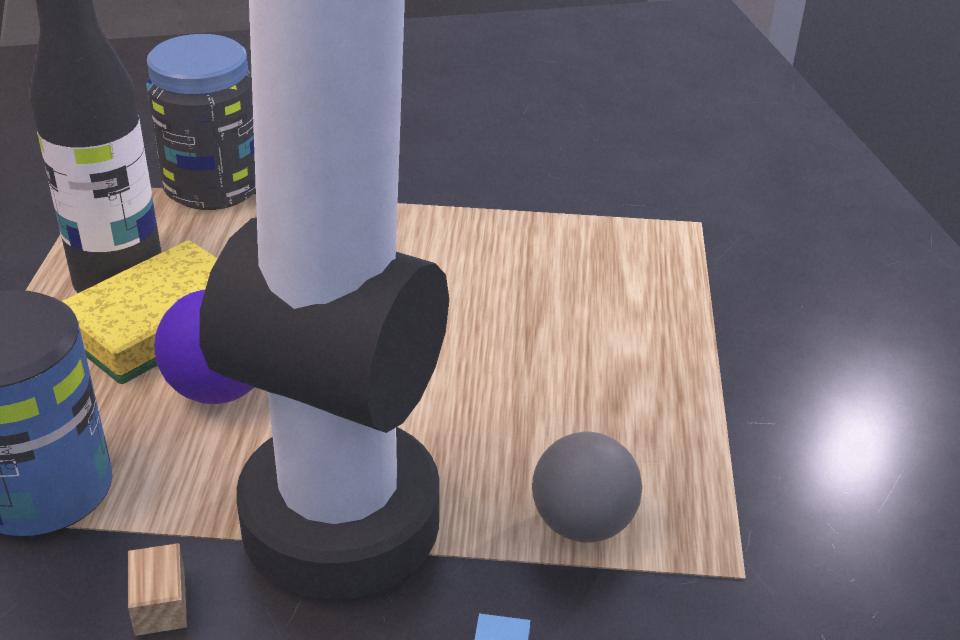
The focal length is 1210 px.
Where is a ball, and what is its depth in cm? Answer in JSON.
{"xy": [587, 487], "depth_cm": 59.5}
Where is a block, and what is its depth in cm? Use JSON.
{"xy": [156, 589], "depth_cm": 57.2}
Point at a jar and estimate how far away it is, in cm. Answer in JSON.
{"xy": [203, 120], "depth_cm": 81.7}
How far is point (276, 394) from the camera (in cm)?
55.1
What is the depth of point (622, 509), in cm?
60.1
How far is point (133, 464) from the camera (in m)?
0.667
